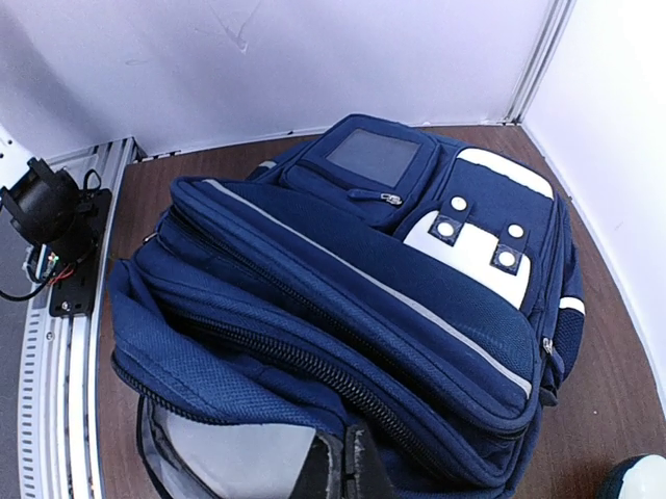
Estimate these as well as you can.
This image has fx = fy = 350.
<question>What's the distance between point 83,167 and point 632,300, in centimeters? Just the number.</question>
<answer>90.5</answer>
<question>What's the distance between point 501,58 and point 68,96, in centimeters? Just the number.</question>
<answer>73.0</answer>
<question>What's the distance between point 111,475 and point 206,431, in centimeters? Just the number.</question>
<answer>15.1</answer>
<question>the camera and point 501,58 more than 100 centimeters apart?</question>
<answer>No.</answer>
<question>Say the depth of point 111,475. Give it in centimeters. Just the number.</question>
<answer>26.3</answer>
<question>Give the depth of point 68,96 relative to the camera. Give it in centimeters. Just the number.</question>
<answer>40.9</answer>
